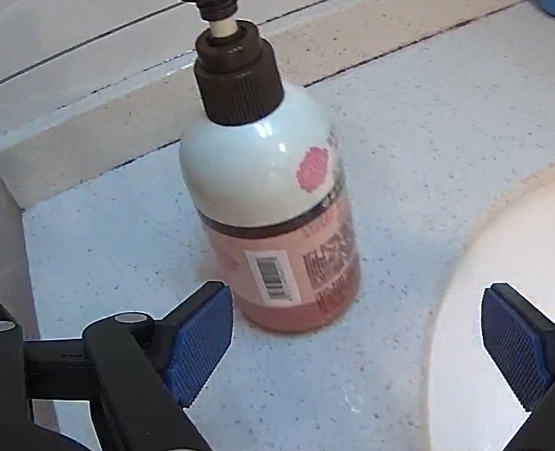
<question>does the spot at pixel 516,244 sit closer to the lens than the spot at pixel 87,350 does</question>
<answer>No.</answer>
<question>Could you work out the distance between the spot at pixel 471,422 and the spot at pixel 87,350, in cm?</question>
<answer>18.8 cm.</answer>
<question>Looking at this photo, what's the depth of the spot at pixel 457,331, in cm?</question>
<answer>25.9 cm.</answer>
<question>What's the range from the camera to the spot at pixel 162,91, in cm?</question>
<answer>34.6 cm.</answer>
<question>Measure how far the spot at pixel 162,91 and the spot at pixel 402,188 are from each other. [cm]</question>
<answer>15.1 cm.</answer>
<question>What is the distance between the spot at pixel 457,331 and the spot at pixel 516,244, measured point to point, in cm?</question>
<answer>6.9 cm.</answer>
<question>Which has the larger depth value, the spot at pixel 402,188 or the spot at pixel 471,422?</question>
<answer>The spot at pixel 402,188.</answer>
